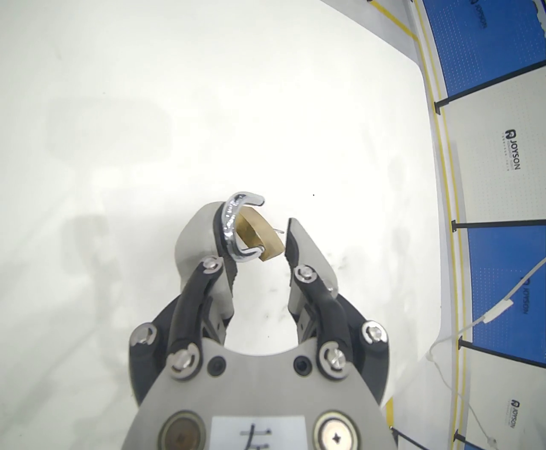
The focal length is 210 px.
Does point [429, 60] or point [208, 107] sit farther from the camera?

Point [429, 60].

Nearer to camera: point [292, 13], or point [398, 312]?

Point [292, 13].

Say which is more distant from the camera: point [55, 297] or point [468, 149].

Point [468, 149].

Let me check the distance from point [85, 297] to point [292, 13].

32.2 cm.

